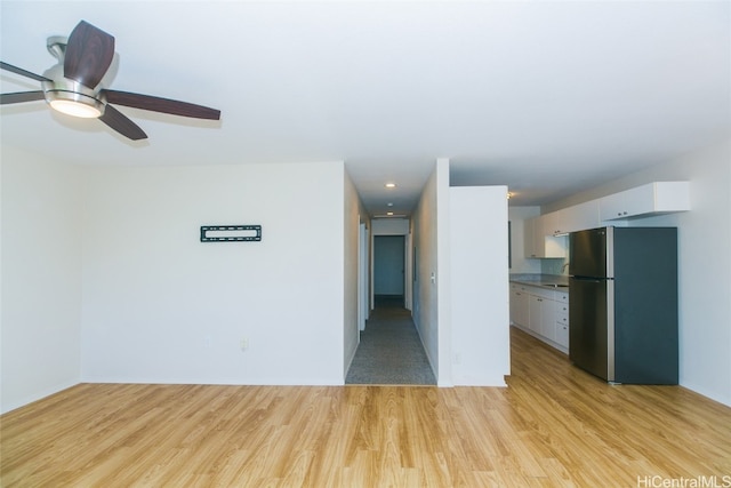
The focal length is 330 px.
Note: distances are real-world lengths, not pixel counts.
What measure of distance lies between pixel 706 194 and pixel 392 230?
6045 millimetres

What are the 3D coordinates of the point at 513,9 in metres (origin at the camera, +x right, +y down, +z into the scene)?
(0.60, -0.95, 1.35)

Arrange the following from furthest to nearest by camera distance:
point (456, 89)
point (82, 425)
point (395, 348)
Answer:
point (395, 348), point (82, 425), point (456, 89)

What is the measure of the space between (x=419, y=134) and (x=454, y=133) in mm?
279

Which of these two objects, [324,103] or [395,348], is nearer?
[324,103]

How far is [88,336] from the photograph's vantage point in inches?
144

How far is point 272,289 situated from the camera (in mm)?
3572

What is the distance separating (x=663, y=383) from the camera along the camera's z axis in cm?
335

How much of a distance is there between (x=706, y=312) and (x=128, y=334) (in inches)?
230

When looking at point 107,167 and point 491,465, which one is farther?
point 107,167

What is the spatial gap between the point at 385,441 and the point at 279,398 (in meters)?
1.25

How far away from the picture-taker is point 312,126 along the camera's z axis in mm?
2555

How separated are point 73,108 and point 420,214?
14.4 feet

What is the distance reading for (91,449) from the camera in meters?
2.34

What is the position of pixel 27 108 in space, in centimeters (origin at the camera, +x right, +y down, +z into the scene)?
(-228, -92, 224)

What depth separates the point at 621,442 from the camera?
7.68 feet

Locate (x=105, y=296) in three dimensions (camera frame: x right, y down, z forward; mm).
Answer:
(-2878, 582, 3662)

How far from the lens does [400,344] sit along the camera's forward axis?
4.96 m

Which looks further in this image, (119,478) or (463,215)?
(463,215)

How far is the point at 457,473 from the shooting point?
6.65 feet

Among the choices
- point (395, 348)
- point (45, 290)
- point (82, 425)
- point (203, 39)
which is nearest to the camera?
point (203, 39)

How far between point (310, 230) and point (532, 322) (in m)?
3.98

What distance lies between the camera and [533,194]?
5359mm
